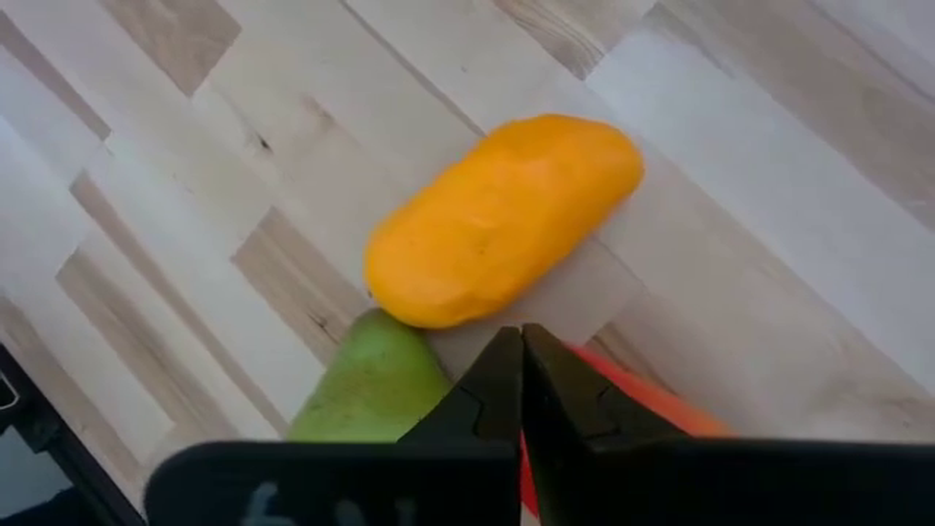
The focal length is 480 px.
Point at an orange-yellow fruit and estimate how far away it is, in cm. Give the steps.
Location: (498, 219)
Edges: (388, 310), (610, 127)
Size in pixels = √((610 - 388)² + (310 - 127)²) = 288 px
Physical size ≈ 10.5 cm
Depth = focal length · physical size / size in pixels = 480 · 10.5 / 288 = 17.5 cm
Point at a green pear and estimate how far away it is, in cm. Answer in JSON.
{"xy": [384, 385], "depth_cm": 17.2}
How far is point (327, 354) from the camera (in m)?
0.230
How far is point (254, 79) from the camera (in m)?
0.235
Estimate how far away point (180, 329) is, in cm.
24.9
